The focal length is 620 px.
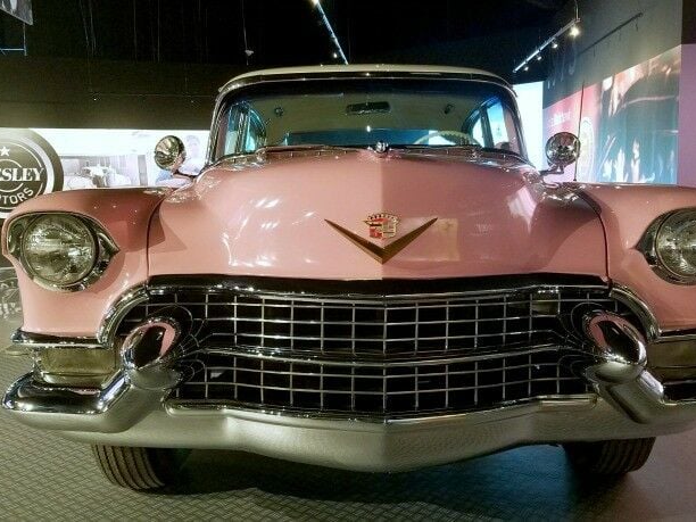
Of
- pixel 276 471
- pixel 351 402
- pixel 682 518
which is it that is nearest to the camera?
pixel 351 402

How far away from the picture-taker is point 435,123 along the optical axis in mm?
3213

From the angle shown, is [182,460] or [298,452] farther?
[182,460]

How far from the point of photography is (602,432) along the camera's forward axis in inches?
69.8

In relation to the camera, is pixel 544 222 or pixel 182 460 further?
pixel 182 460

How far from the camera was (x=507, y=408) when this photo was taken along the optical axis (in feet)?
5.45

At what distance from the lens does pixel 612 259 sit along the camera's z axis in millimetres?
1775

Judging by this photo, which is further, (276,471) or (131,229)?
(276,471)

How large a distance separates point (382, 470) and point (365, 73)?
2.01 metres

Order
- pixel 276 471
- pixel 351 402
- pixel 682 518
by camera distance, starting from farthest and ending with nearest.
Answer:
1. pixel 276 471
2. pixel 682 518
3. pixel 351 402

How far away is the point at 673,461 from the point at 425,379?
1415mm

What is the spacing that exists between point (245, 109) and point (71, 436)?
1.83m

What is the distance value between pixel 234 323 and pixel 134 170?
10.6 m

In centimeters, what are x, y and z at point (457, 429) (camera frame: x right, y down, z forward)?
(29, 44, 163)

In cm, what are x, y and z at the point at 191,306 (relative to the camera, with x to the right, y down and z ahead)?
(-44, 13, 178)

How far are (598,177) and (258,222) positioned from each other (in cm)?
925

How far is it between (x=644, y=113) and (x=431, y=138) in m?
5.86

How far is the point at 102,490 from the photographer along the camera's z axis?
2.33 metres

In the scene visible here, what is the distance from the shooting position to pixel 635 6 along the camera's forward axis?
8.15 m

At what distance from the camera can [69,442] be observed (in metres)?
2.79

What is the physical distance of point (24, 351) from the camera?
2119 millimetres

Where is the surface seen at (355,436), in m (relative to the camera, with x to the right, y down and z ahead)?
(0.02, 0.45, 1.61)

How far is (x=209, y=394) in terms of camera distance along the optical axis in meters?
1.77
